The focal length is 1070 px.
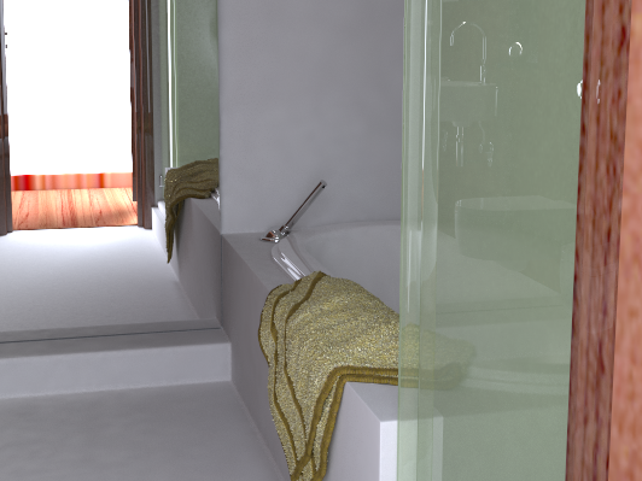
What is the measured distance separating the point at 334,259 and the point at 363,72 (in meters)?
0.65

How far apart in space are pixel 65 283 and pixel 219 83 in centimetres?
82

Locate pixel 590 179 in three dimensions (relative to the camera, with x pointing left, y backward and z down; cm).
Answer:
(-25, -99, -6)

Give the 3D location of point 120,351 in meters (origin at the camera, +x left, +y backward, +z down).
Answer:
(0.64, -3.41, 0.35)

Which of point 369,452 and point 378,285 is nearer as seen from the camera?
point 369,452

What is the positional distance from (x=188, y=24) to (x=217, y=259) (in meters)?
0.78

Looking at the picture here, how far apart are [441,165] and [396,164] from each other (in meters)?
1.98

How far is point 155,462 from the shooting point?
2867 mm

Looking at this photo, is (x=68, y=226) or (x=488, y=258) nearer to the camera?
(x=488, y=258)

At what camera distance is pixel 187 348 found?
3458mm

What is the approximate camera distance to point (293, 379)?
95.4 inches

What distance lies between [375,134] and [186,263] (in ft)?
2.56

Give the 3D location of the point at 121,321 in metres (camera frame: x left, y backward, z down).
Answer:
(0.66, -3.55, 0.27)

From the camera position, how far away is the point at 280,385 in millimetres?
2476

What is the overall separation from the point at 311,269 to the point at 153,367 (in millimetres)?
787

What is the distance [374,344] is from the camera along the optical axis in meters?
2.22

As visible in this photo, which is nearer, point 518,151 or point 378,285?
point 518,151

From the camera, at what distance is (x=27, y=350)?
340cm

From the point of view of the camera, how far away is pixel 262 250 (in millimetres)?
3345

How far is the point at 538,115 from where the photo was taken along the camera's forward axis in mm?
1377

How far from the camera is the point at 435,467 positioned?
6.00 ft

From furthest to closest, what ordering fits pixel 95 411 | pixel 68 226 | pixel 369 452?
pixel 68 226 > pixel 95 411 > pixel 369 452

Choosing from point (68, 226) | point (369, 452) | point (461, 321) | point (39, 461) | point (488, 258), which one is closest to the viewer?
point (488, 258)
